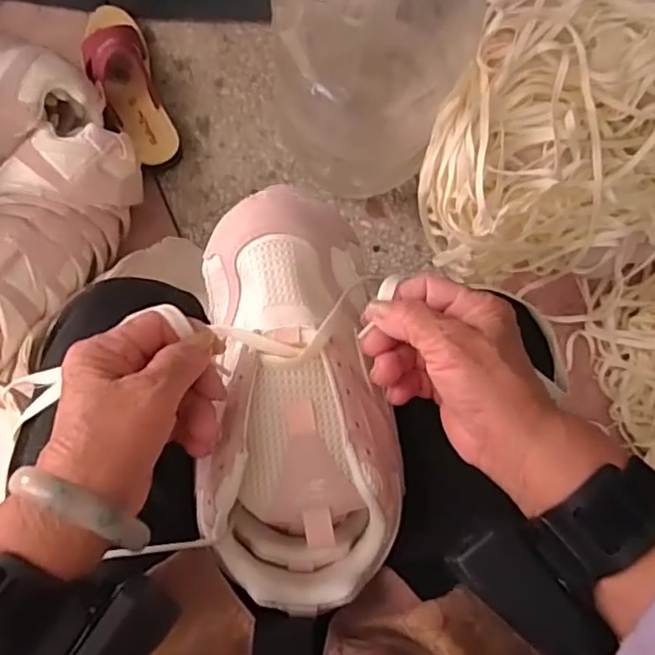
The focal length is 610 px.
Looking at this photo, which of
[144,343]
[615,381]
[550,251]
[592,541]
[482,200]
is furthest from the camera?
[615,381]

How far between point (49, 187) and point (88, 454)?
0.50 m

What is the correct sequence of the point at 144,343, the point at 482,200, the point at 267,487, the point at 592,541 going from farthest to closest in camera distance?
the point at 482,200 → the point at 267,487 → the point at 144,343 → the point at 592,541

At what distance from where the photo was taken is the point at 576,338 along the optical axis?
806 mm

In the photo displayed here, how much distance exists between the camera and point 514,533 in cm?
27.5

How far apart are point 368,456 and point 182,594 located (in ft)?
0.42

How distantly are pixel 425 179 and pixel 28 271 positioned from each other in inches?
16.96

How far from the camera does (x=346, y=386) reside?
341 millimetres

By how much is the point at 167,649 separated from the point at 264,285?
201mm

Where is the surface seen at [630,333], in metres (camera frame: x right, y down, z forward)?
(0.389, 0.007, 0.782)

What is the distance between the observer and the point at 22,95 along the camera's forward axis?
671mm

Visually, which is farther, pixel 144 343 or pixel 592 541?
pixel 144 343

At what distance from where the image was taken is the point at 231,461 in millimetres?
326

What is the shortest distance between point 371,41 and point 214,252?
0.863ft

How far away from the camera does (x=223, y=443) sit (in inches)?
13.19

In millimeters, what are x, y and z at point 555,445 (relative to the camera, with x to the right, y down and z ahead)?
(104, 54, 278)

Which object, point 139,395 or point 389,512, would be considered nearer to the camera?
point 139,395

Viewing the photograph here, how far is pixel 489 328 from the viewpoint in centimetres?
30.7

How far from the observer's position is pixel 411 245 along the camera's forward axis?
821 mm

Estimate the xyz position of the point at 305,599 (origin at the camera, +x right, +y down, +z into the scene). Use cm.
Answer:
(-1.2, 14.9, 33.3)

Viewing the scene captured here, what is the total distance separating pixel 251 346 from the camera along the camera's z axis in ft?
1.14

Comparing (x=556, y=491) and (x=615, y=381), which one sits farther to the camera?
(x=615, y=381)

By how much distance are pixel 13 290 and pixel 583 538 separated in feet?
1.92
